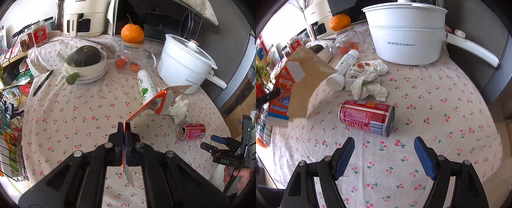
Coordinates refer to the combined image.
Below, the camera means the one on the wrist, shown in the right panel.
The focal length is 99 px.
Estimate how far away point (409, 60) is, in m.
0.217
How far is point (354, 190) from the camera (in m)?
0.125
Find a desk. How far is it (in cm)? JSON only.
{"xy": [440, 112], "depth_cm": 17.2}
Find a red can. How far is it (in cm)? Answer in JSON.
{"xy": [366, 117], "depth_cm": 13.7}
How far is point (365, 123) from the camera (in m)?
0.138
